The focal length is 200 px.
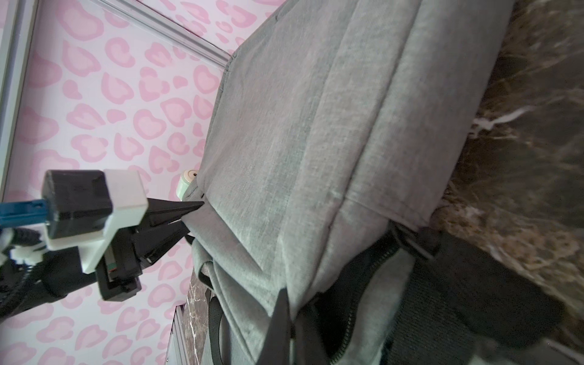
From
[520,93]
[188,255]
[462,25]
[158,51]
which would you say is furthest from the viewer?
[188,255]

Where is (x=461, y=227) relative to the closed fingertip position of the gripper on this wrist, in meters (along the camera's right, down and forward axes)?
(0.112, -0.024, 0.038)

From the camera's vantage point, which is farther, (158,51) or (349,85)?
(158,51)

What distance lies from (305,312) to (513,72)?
18.0cm

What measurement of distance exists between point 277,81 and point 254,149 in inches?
2.66

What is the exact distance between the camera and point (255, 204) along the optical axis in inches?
6.02

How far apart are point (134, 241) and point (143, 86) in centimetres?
49.5

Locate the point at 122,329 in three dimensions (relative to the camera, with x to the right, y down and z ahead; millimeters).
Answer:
(-485, 394, 590)

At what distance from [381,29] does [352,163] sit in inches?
2.40

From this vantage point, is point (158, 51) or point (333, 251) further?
point (158, 51)

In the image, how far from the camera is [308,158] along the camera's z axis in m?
0.10

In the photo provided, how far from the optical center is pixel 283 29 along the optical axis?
215 millimetres

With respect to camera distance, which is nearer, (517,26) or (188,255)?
(517,26)

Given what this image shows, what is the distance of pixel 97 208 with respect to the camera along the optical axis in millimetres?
126

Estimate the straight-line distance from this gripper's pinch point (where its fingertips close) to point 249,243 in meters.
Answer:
0.06

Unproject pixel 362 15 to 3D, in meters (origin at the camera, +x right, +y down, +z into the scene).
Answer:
(0.037, -0.080, 0.105)

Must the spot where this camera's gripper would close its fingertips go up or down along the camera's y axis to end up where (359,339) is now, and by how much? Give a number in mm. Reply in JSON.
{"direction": "down", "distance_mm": 17}

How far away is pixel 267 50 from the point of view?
239mm

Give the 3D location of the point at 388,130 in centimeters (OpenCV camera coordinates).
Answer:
(3.9, -1.9, 8.0)

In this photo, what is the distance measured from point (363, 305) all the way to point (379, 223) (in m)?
0.04

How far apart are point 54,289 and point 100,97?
1.601 ft

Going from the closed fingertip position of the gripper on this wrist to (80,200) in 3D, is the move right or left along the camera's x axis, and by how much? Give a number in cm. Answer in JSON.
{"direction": "left", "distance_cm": 12.7}

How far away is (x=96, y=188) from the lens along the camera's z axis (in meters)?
0.13

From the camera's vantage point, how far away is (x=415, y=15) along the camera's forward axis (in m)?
0.09

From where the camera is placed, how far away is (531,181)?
114 mm

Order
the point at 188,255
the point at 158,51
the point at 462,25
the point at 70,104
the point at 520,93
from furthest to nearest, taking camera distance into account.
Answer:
the point at 188,255
the point at 158,51
the point at 70,104
the point at 520,93
the point at 462,25

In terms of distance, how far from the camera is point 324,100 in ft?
0.34
